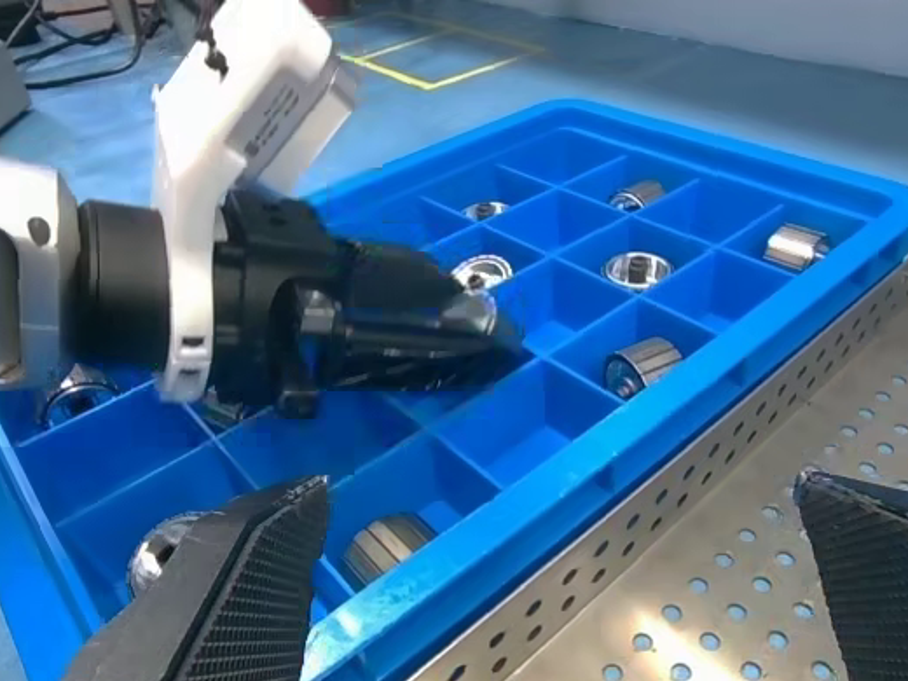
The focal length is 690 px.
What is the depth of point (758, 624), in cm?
22.8
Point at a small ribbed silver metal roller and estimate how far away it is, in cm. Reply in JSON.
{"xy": [392, 540], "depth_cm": 21.6}
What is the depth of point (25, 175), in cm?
17.5
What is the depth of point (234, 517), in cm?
8.0
